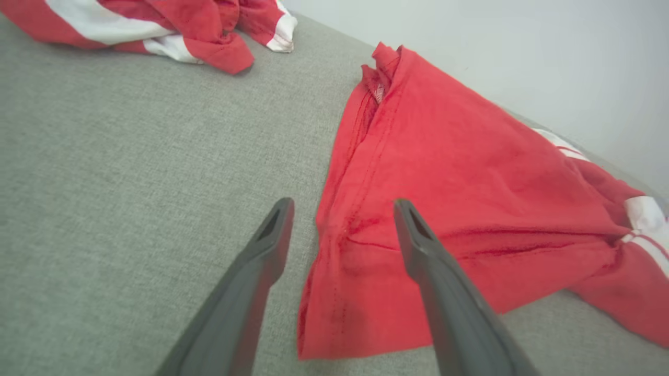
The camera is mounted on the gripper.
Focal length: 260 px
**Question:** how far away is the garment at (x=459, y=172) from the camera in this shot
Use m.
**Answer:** about 0.193 metres

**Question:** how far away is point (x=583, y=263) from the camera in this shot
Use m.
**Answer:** about 0.172 metres

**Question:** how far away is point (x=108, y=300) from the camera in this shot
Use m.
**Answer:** about 0.105 metres

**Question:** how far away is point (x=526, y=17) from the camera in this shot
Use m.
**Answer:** about 0.472 metres

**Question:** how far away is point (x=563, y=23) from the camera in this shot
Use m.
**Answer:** about 0.469 metres

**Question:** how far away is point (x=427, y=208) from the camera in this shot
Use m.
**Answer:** about 0.173 metres

